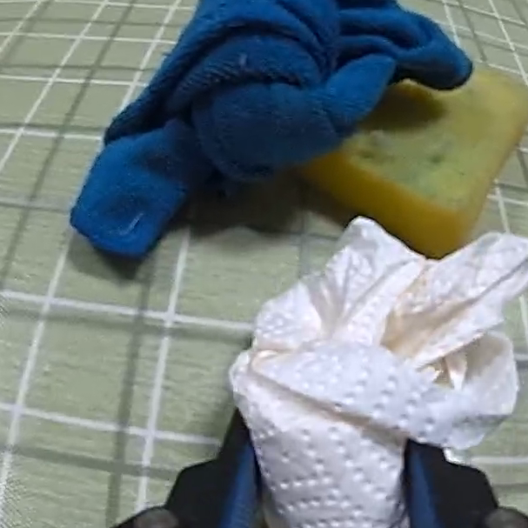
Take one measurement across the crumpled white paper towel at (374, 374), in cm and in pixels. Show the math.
Physical size ≈ 5.6 cm
Endpoints: (280, 294), (463, 451)
Size in the image = √((463 - 280)² + (451 - 294)²) = 241 px
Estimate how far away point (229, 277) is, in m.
0.154
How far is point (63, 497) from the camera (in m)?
0.111
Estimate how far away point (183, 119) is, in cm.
14.7
